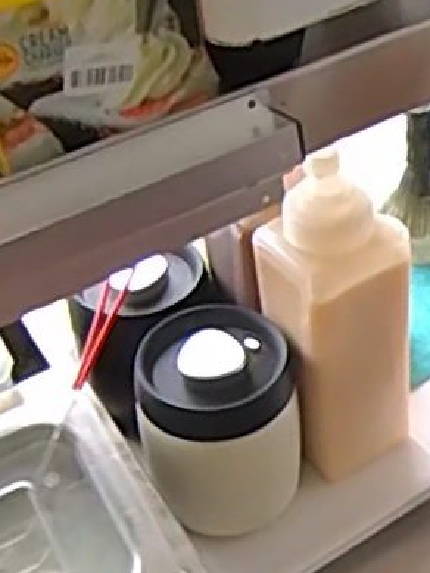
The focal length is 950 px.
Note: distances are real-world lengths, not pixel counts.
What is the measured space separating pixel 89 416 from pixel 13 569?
99mm

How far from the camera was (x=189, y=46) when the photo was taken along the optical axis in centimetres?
39.4

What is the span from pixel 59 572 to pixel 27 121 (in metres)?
0.281

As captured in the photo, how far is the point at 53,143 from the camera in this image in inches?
15.12

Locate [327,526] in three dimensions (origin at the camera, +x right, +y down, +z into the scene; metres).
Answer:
(0.078, 0.167, 0.651)

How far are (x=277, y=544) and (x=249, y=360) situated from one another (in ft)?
0.434

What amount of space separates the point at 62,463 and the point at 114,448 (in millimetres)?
33

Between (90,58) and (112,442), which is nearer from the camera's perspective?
(90,58)

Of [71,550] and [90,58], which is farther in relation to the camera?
[71,550]

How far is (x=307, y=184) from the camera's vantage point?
1.860ft

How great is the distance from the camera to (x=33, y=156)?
0.382 m

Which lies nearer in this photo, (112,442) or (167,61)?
(167,61)

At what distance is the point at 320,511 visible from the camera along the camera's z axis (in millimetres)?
658

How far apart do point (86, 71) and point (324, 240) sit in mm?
228

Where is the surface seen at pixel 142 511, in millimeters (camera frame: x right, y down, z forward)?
(-42, 130, 550)

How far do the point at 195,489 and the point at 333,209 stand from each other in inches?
8.61

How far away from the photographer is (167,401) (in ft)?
1.909

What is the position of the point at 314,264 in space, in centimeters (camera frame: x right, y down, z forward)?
(5.9, -1.3, 56.5)

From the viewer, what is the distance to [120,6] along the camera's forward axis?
0.367m

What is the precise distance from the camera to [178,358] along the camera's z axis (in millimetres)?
606

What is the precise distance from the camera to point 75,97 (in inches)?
14.94
